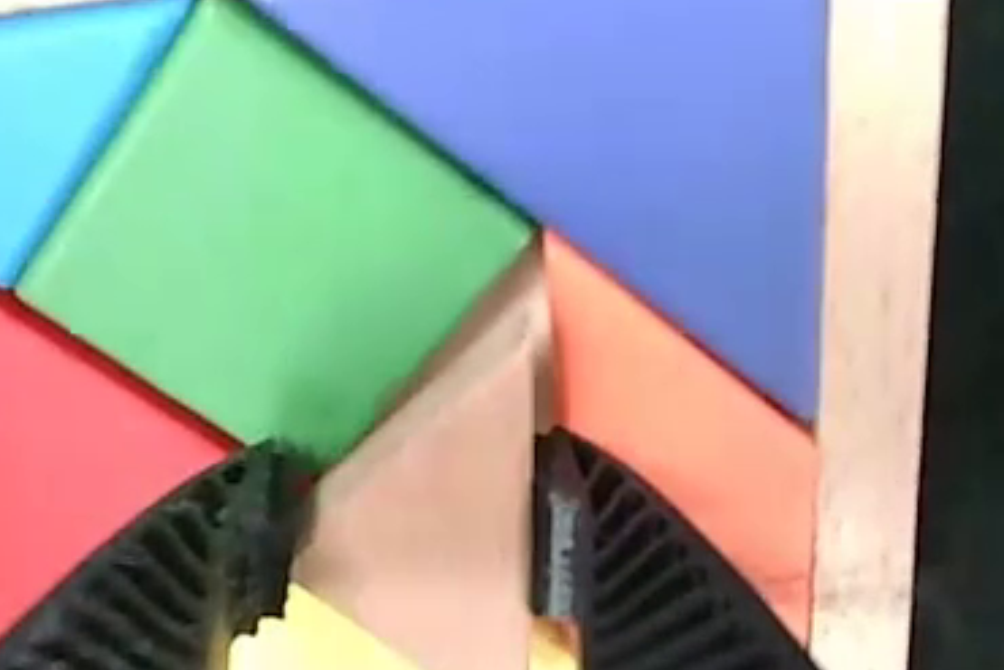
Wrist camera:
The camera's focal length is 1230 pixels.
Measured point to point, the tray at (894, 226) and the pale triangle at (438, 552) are 6cm apart.
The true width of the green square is 4cm.
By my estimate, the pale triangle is 13cm from the camera.
